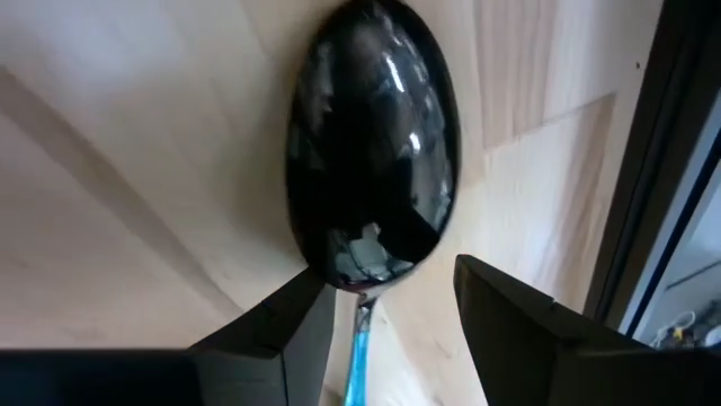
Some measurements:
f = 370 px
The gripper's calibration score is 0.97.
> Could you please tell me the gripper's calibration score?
The gripper's calibration score is 0.97.
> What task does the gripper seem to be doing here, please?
It seems to be reaching for a spoon-like utensil lying on a wooden surface.
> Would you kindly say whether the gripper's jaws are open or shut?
The gripper's jaws are open.
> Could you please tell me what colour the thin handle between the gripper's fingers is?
Bright blue
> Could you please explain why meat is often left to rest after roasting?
Resting helps the meat keep more of its juices when it is carved.
> Tell me the distance between the camera and the blue handle at pixel (359,346). Roughly is fine. Spell it out.
Thirteen centimetres.
